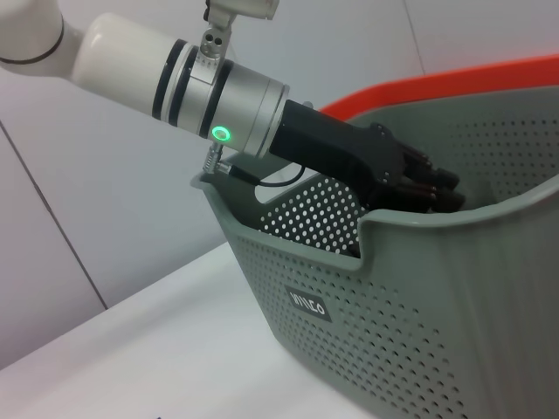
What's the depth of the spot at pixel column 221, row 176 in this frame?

0.528 meters

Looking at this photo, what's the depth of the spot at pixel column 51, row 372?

0.695 meters

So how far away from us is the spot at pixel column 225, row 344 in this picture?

0.593 meters

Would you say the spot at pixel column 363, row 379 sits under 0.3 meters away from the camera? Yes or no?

No

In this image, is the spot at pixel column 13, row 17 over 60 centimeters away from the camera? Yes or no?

No

